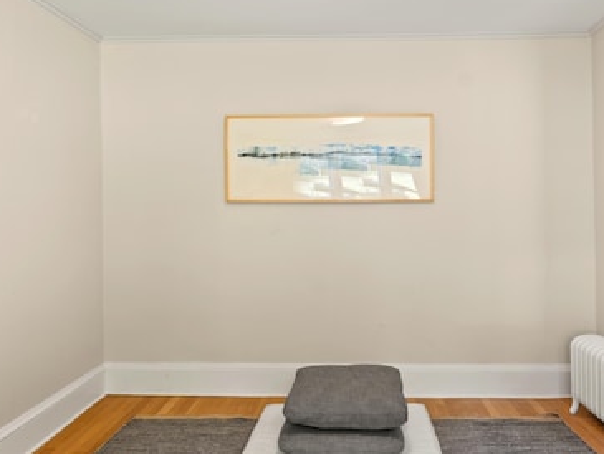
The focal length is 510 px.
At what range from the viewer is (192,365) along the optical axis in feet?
12.0

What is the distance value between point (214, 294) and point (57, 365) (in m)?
1.01

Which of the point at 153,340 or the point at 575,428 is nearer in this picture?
the point at 575,428

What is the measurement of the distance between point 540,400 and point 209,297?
2.36m

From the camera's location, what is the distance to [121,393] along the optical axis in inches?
146

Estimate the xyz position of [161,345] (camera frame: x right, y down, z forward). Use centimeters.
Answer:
(-97, 82, 367)

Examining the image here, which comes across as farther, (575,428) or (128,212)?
(128,212)

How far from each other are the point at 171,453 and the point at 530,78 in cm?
319

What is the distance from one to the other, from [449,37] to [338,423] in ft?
8.38

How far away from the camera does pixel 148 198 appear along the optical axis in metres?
3.66

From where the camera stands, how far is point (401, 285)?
3490mm

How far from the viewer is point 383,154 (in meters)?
3.46

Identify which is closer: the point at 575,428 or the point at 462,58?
the point at 575,428

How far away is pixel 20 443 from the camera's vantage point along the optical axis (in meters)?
2.78

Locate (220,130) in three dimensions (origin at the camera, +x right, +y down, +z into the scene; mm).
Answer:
(-549, -671, 3591)

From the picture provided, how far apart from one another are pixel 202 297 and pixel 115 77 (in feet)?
5.40

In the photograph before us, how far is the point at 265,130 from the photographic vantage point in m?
3.54

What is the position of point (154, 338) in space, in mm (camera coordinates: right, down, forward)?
(-1013, 778, 3674)

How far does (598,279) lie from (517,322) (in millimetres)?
612

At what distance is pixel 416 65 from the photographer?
3443 mm

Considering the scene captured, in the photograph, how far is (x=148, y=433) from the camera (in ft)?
9.82
